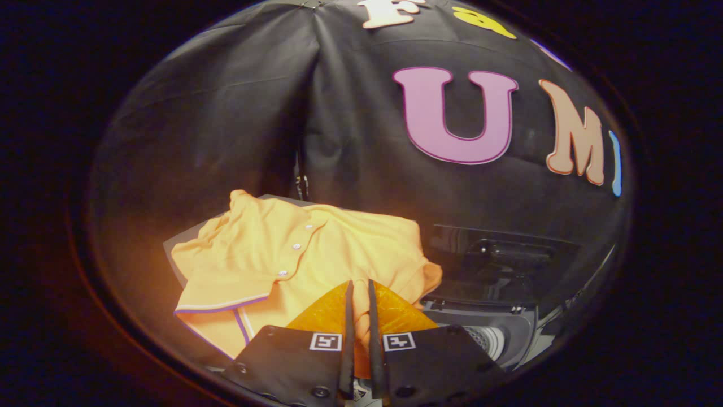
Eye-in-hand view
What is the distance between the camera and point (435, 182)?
It's 47.1 centimeters away.

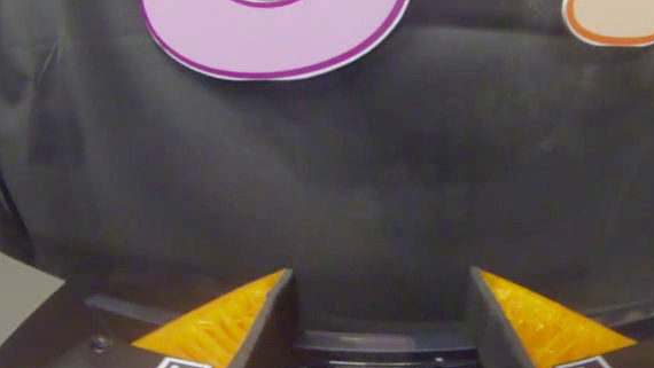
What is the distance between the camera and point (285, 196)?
It's 37.2 centimeters away.

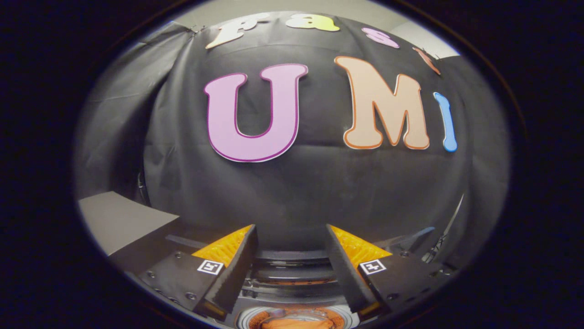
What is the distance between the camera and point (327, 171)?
It's 35.9 centimeters away.

